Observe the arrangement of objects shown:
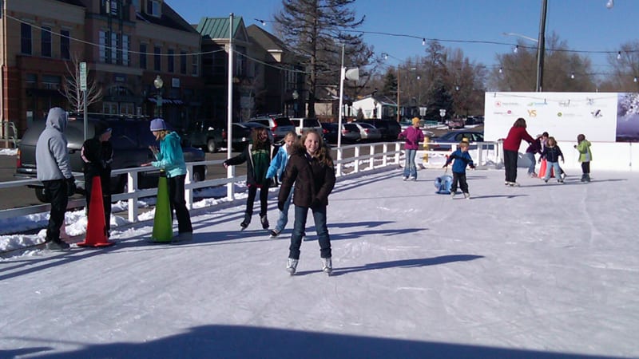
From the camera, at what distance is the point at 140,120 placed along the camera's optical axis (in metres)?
15.1

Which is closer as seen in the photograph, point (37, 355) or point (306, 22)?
point (37, 355)

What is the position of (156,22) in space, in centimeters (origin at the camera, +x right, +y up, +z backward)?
(-1175, 1129, -4891)

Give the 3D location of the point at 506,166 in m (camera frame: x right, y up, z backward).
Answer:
(4.94, 0.35, -17.95)

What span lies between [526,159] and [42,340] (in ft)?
73.1

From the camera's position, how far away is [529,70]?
214ft

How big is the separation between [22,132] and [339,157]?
24.5m

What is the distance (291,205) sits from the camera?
1371 cm

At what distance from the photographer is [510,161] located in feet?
58.2

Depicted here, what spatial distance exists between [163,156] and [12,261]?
7.83 feet

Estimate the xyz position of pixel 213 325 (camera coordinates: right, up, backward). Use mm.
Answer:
(-906, -1248, -5824)

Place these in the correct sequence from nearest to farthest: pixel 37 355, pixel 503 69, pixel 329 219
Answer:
pixel 37 355
pixel 329 219
pixel 503 69

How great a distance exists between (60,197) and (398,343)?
196 inches

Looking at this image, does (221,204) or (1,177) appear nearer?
(221,204)

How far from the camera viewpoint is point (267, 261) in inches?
333

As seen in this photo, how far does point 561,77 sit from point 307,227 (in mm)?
61057

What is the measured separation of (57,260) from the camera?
27.0ft

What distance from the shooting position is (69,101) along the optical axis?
38.6 metres

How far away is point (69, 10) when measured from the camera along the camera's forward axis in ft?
131

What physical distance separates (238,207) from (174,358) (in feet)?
28.3

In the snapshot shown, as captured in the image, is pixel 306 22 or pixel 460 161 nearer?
pixel 460 161

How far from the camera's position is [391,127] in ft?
179

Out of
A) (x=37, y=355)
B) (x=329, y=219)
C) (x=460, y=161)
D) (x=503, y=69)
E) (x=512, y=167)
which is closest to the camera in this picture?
(x=37, y=355)
